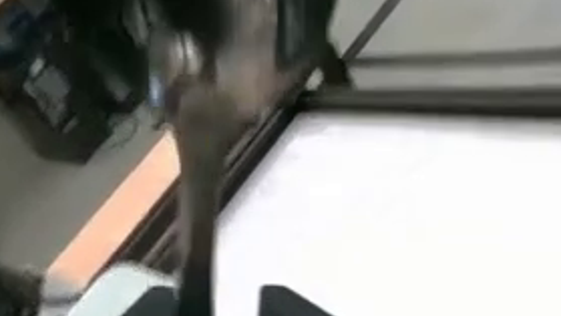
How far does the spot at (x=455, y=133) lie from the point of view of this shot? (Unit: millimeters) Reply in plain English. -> 567 mm or so.
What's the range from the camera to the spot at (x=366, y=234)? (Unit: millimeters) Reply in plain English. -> Estimated at 526 mm.
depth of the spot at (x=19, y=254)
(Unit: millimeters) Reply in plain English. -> 2470 mm or so.
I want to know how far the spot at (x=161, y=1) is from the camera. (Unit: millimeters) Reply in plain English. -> I'd estimate 95 mm.
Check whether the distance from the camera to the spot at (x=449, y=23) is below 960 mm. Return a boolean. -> False
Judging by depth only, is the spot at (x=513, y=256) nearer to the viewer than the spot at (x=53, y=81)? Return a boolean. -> True
